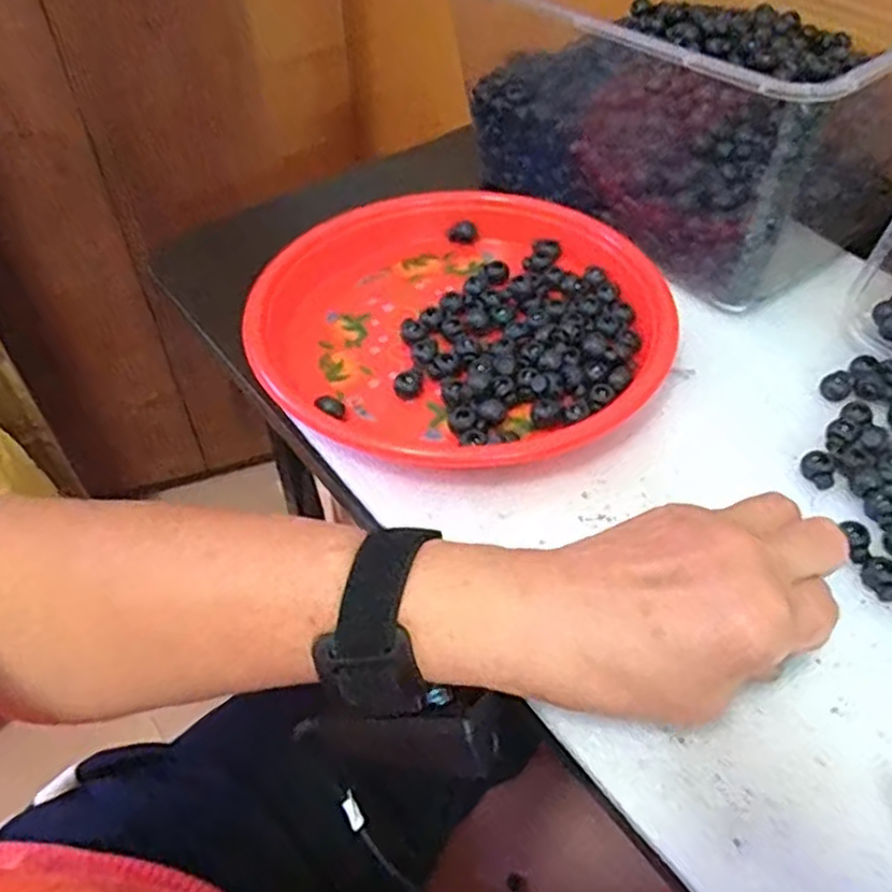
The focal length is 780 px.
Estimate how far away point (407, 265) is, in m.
0.440
